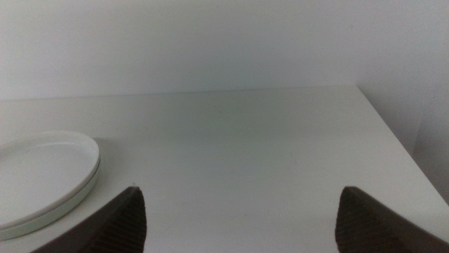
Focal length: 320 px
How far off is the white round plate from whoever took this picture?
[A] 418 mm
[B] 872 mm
A
